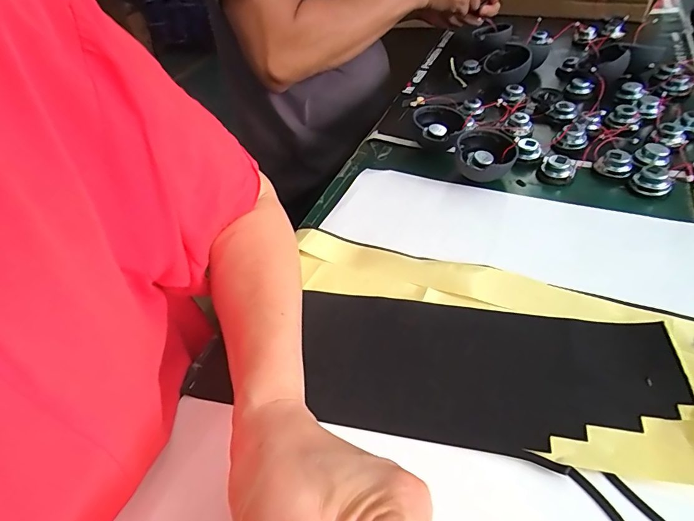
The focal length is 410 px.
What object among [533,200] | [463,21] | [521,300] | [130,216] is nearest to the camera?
[130,216]

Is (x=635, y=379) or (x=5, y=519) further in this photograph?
(x=635, y=379)

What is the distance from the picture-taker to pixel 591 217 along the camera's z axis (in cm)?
40.3

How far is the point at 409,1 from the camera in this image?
0.600m

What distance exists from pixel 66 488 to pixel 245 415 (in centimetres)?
7.8

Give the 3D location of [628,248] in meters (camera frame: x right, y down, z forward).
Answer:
(0.270, -0.012, 0.397)

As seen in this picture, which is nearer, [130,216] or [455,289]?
[130,216]

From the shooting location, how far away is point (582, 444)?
0.240 meters

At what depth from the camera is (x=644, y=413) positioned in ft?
0.805

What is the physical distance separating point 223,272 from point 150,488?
5.73 inches

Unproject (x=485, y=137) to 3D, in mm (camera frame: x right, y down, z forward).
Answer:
(147, -131, 442)

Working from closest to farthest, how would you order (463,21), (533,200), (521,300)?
(521,300)
(533,200)
(463,21)

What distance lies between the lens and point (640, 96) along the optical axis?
521mm

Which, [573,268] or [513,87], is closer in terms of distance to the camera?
[573,268]

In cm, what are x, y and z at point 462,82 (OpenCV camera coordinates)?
(17.5, -26.9, 62.6)

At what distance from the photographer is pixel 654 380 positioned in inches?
10.16

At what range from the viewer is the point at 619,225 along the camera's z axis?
0.395 metres

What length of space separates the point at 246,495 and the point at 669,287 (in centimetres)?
41.5

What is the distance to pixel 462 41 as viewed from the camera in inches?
30.84

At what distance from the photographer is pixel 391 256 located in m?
0.375

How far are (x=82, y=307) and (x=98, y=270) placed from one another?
20 millimetres

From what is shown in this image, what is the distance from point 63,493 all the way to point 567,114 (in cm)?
58.5

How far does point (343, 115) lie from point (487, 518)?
25.04 inches
